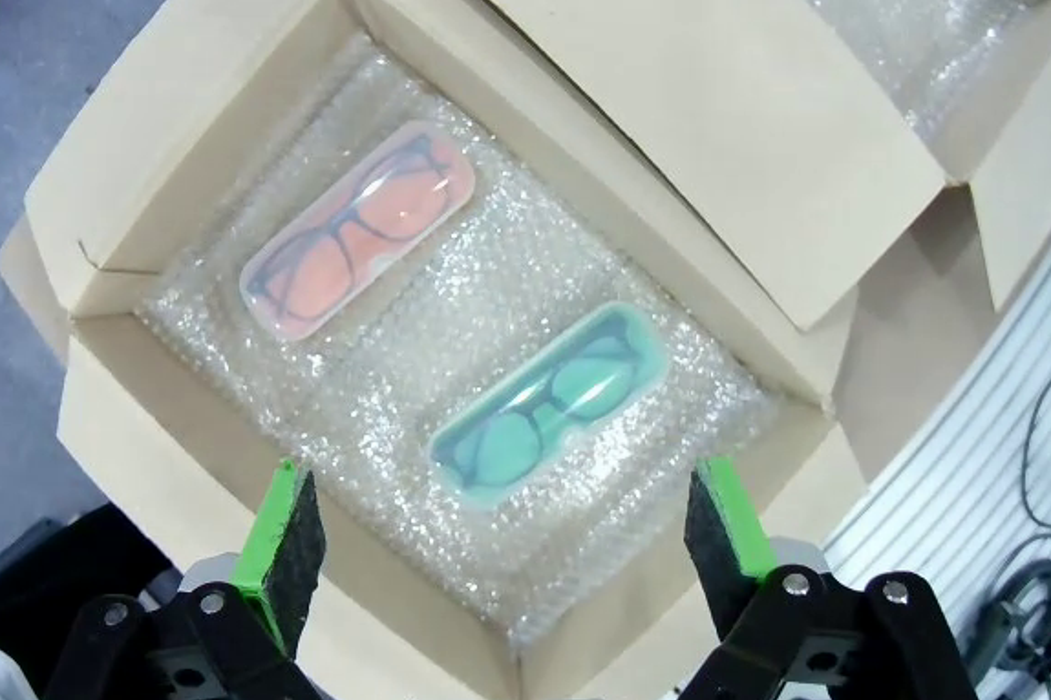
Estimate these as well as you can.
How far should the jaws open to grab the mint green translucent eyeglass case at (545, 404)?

It measures about 4.7 centimeters.

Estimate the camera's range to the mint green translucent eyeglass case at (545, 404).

37.9 centimeters, roughly.

